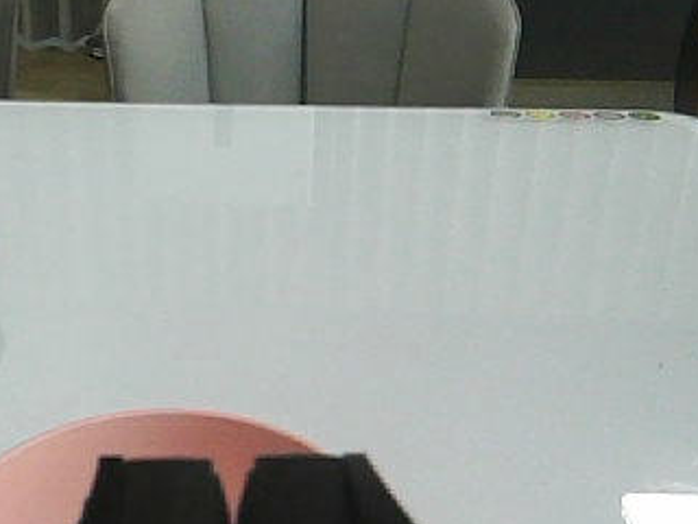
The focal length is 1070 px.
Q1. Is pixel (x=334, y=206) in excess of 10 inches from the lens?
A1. Yes

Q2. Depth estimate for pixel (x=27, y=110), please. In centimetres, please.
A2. About 87.5 centimetres

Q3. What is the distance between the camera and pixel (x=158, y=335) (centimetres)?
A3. About 54.8 centimetres

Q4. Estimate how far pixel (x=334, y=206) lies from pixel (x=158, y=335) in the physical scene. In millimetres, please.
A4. About 214 millimetres

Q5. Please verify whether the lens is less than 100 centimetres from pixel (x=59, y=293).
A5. Yes

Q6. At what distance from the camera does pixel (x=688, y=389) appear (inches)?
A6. About 21.1 inches

